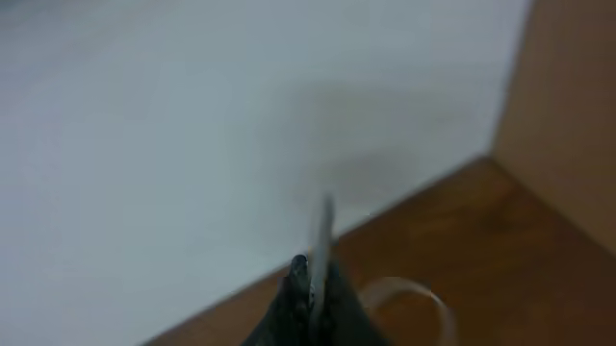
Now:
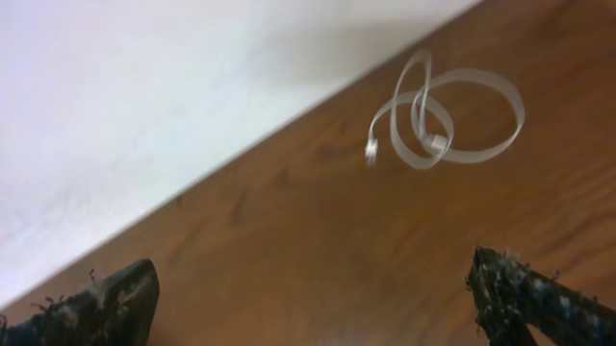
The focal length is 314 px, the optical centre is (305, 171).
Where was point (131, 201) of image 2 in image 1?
out of view
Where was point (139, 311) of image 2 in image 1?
on the gripper
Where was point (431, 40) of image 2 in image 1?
[390, 218]
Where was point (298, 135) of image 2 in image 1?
[250, 308]
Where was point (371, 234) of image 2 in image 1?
out of view
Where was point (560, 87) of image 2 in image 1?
[519, 284]
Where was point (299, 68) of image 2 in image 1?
[255, 243]
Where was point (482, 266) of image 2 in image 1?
on the gripper
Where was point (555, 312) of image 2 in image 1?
on the gripper
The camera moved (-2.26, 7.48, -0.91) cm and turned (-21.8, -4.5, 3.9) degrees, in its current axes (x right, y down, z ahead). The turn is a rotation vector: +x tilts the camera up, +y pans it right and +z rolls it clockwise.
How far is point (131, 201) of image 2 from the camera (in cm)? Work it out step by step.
Same point in image 1: out of view, so can't triangulate
Estimated depth ≈ 49.7 cm
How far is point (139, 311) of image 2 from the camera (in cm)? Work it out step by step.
Same point in image 1: it moves with the camera, so can't triangulate
Estimated depth ≈ 8.5 cm
